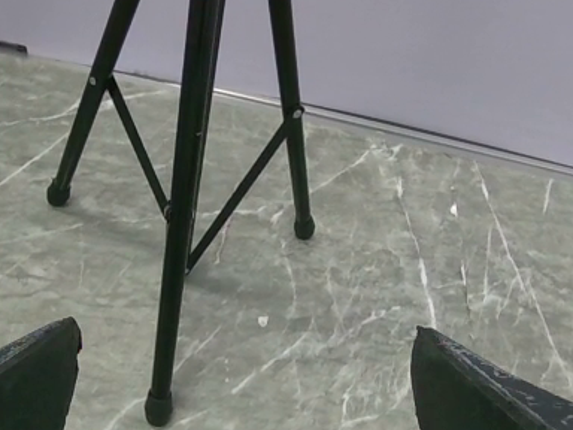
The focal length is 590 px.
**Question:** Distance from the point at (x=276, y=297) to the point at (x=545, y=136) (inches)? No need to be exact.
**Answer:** 16 inches

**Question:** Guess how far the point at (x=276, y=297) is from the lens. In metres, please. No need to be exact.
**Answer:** 0.48 metres

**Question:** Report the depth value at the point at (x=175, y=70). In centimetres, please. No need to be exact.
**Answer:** 67 centimetres

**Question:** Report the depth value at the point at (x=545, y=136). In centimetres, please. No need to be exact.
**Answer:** 69 centimetres

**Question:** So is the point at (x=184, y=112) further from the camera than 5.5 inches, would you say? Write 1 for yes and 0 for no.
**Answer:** 1

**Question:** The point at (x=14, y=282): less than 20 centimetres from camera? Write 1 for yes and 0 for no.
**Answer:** 0

